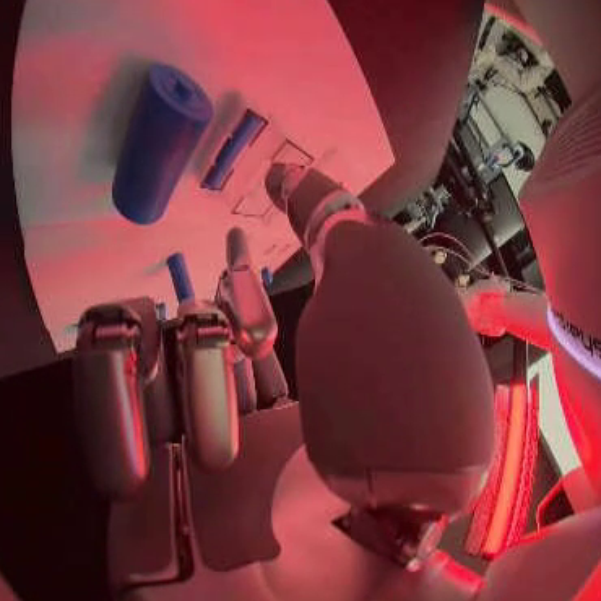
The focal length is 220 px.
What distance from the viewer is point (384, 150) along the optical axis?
24.3 cm

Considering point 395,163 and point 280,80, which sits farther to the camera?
point 395,163

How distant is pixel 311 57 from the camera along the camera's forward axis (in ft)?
0.320

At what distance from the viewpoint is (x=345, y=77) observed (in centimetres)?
12.1

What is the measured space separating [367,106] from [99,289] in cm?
28.5

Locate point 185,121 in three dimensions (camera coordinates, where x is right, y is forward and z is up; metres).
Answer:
(-0.043, 0.064, 0.054)

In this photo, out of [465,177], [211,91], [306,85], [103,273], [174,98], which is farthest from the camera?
[465,177]

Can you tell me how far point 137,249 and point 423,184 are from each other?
2.097ft

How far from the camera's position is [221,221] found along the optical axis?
19.4 centimetres

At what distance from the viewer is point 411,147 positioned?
0.279 m

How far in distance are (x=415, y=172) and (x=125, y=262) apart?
19.95 inches

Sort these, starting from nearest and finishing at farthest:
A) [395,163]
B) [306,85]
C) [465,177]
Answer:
[306,85] < [395,163] < [465,177]

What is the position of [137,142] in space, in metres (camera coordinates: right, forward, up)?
(-0.067, 0.064, 0.051)

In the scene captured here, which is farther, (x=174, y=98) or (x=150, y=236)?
(x=150, y=236)

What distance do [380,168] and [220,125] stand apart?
254mm

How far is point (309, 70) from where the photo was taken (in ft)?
0.345

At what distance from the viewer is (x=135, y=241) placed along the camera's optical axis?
0.466 feet

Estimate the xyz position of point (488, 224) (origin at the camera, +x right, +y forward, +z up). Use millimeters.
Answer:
(570, 505, 170)

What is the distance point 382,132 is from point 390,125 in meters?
0.013

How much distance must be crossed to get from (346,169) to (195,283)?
0.225m

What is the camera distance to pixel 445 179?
567 millimetres

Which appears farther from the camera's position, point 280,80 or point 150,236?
point 150,236

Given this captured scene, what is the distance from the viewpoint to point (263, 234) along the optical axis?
0.261 m
